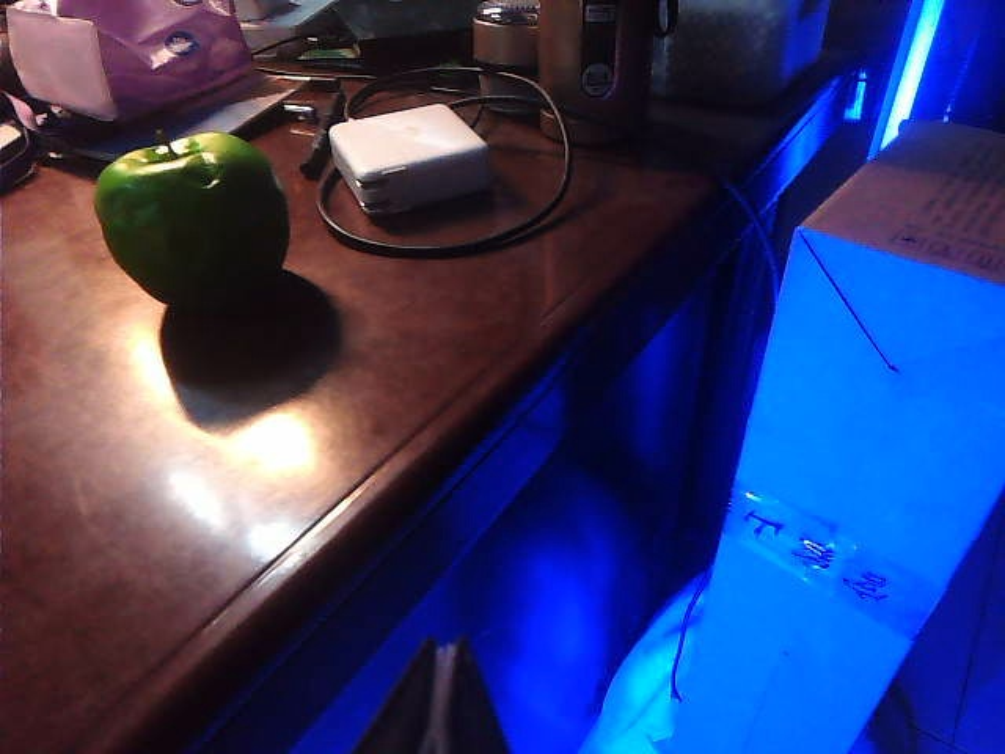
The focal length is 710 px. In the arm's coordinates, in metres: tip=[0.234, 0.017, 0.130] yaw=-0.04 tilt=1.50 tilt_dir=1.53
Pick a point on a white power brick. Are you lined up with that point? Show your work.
White power brick: at (410, 153)
Spot straight below the gripper: below the image
Error right in the image ≈ -0.058 m
Error up in the image ≈ 0.349 m
Image right, in the arm's axes = (cos(yaw), sin(yaw)) = (cos(-0.04), sin(-0.04)) = (0.999, -0.040)
Image up, in the arm's axes = (-sin(yaw), cos(yaw)) = (0.040, 0.999)
Move = error right · image right + error up · image up = -0.058 · (0.999, -0.040) + 0.349 · (0.040, 0.999) = (-0.044, 0.351) m
New position = tip + move = (0.234, 0.017) + (-0.044, 0.351) = (0.190, 0.368) m
Distance to move = √((-0.044)² + 0.351²) = 0.354 m
Lined up (within 0.02 m)? 0.354 ≥ 0.02, so no
